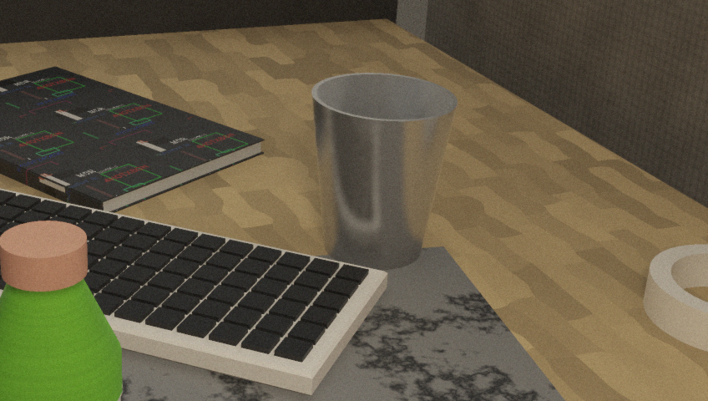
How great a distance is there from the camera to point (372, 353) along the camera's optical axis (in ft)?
2.161

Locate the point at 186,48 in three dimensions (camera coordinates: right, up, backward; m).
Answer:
(-0.164, 0.150, -1.160)

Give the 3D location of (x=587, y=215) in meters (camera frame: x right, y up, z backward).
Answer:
(0.169, -0.011, -0.853)

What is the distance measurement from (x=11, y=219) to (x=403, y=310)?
0.256 m

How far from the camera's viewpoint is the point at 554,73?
44.87 inches

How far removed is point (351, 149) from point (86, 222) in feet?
0.590

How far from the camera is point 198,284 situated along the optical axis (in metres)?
0.684

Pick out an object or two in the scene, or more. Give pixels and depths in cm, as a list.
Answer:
- cup [379,164]: 71.2 cm

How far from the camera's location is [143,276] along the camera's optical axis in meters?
0.688

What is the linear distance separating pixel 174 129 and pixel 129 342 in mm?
313

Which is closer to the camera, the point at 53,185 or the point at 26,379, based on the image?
the point at 26,379

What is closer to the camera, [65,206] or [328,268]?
[328,268]

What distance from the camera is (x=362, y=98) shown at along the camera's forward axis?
780mm

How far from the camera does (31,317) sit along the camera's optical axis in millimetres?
412

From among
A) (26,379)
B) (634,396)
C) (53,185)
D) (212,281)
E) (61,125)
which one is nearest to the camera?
(26,379)

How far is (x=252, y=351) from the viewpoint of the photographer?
0.626m

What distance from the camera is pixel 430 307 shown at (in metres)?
0.711

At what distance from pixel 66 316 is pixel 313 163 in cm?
50.3
